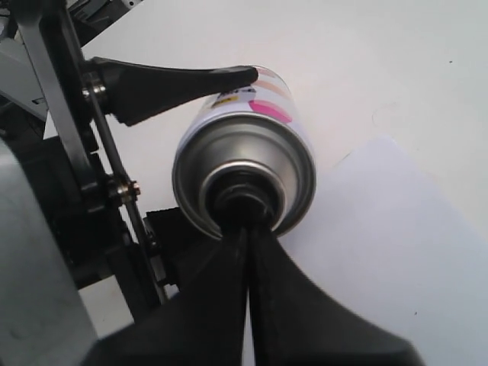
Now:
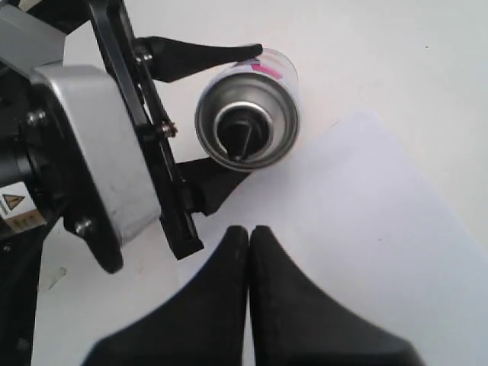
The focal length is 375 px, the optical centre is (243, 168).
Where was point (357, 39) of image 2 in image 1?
[365, 49]
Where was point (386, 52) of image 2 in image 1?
[399, 62]
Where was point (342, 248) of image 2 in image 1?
[362, 309]
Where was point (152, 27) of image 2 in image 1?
[143, 51]
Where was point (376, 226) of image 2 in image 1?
[404, 279]
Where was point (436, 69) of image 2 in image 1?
[463, 77]
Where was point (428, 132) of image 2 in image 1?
[462, 154]
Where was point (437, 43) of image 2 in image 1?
[461, 48]
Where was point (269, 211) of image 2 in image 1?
hidden
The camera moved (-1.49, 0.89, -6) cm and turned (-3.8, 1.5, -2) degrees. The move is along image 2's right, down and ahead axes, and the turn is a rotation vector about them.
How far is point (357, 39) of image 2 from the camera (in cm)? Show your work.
Same point in image 1: (365, 49)
Lens distortion: small
With the camera's turn undone = (365, 49) rotated by (3.8, -1.5, 2) degrees = (361, 26)
Disparity in y = 26 - 39 = -13 px
Pixels from centre = 26 - 168 = -142 px
Depth = (focal length * move down - pixels from centre * move ahead) / disparity = (375 * 0.89 - (-142) * (-6)) / (-13) = (333.75 - 852) / (-13) = -518.25 / (-13) = 39.9 cm
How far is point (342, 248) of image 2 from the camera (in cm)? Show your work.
Same point in image 1: (362, 309)
Lens distortion: small
With the camera's turn undone = (362, 309) rotated by (3.8, -1.5, 2) degrees = (344, 284)
Disparity in y = 284 - 248 = 36 px
Pixels from centre = 284 - 168 = 116 px
Depth = (focal length * move down - pixels from centre * move ahead) / disparity = (375 * 0.89 - 116 * (-6)) / 36 = (333.75 - (-696)) / 36 = 1029.75 / 36 = 28.6 cm
